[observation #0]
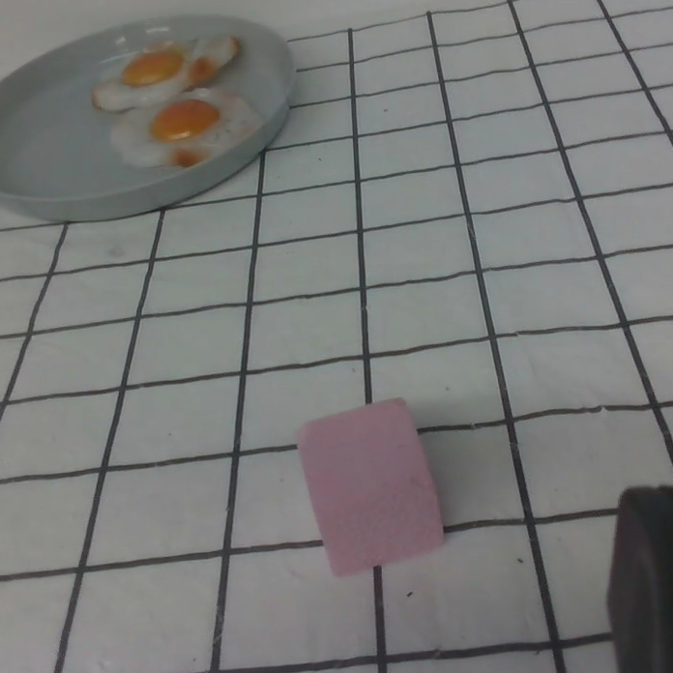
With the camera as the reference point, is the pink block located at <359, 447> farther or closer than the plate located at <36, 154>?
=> closer
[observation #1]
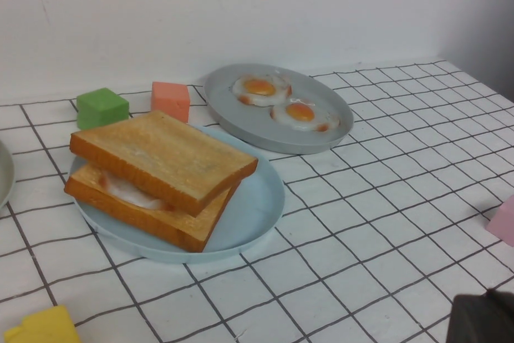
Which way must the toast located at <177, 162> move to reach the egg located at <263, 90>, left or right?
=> right
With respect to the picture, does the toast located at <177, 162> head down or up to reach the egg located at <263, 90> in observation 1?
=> up
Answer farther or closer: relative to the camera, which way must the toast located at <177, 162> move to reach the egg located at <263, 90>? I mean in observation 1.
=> farther
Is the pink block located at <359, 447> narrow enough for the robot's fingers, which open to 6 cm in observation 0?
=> yes
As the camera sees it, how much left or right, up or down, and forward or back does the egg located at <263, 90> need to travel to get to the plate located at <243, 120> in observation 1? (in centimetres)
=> left 2.1 cm, then down 4.5 cm, then back 4.1 cm
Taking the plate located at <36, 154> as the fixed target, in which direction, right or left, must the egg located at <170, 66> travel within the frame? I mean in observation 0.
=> left
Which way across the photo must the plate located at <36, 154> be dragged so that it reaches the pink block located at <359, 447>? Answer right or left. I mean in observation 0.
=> right
